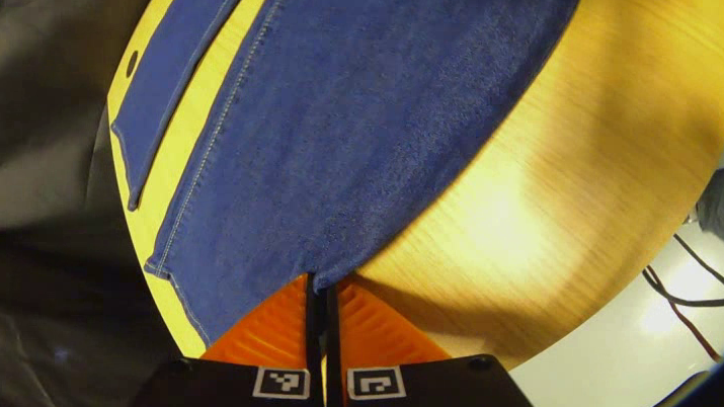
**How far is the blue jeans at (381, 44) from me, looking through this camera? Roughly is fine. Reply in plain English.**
From the viewpoint of this photo, the blue jeans at (381, 44) is 13 cm away.

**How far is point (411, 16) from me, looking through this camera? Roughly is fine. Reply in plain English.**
From the viewpoint of this photo, point (411, 16) is 12 cm away.

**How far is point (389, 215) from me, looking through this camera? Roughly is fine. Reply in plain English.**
From the viewpoint of this photo, point (389, 215) is 13 cm away.

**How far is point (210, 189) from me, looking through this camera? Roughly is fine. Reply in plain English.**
From the viewpoint of this photo, point (210, 189) is 21 cm away.

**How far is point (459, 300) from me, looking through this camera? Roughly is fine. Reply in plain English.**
From the viewpoint of this photo, point (459, 300) is 12 cm away.

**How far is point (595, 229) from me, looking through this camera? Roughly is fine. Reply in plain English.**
From the viewpoint of this photo, point (595, 229) is 9 cm away.

